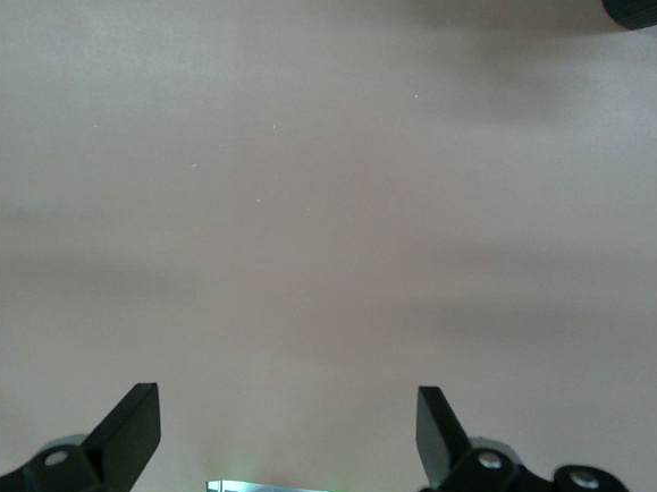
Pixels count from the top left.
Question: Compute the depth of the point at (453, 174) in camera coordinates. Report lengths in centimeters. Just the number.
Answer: 53.9

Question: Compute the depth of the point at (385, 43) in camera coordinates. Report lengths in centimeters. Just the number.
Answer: 50.2

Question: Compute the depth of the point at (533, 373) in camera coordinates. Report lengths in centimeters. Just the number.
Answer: 60.7

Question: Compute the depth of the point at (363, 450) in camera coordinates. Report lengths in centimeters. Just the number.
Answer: 64.9

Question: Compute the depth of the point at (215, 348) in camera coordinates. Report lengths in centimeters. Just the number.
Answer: 61.1

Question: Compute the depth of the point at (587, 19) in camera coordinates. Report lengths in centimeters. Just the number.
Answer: 49.0

